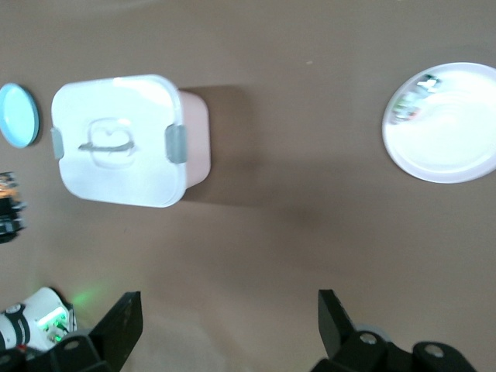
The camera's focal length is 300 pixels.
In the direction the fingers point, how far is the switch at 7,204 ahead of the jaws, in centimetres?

16.1 cm

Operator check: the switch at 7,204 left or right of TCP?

left

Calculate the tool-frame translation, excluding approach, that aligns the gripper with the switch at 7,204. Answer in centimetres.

left: 24.8 cm / up: 2.3 cm

